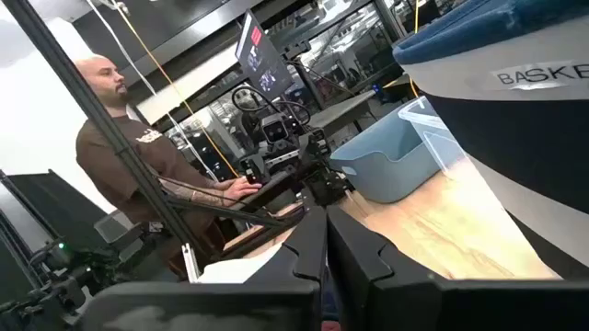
The range from the camera to the point at (76, 36) is eleven feet.
The actual distance between the point at (76, 36) and the point at (157, 53) is close to three feet.
The point at (157, 53) appears at a camera distance of twelve feet.
